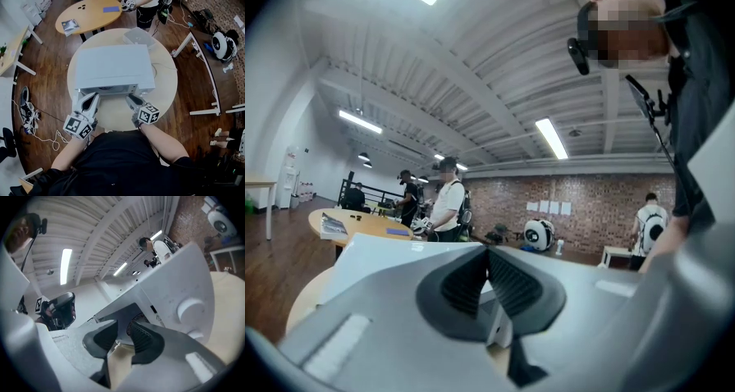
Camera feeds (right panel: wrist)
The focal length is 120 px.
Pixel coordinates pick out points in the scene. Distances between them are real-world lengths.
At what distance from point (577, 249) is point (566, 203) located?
99.8 centimetres

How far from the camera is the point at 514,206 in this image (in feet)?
11.10

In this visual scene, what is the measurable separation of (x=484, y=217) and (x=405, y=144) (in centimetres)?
349.3

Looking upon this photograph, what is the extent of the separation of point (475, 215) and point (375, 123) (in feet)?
14.06

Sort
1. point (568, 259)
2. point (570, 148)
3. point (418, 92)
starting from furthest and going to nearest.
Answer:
1. point (570, 148)
2. point (418, 92)
3. point (568, 259)

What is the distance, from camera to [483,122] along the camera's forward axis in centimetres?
229.8

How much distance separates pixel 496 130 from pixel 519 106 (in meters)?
0.87

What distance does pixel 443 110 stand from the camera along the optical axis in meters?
2.05

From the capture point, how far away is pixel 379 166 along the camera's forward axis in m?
3.42

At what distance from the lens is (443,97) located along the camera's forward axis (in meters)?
1.69

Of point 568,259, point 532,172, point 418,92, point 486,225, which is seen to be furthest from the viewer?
point 486,225

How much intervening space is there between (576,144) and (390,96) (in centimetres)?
394.5

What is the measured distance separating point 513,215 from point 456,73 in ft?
10.52

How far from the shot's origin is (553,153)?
2955 mm

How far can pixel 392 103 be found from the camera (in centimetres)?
156.7

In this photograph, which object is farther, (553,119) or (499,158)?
(499,158)

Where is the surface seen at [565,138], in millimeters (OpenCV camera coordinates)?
(1609, -1174, 2248)

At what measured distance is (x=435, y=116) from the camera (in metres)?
2.23

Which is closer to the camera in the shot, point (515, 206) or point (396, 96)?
point (396, 96)

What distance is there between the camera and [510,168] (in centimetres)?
366.5

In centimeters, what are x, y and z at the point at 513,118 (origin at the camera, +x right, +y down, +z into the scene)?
(43.8, -137.3, 195.2)

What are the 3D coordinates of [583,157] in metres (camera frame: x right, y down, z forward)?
(1.889, -0.748, 2.103)

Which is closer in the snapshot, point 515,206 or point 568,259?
point 568,259
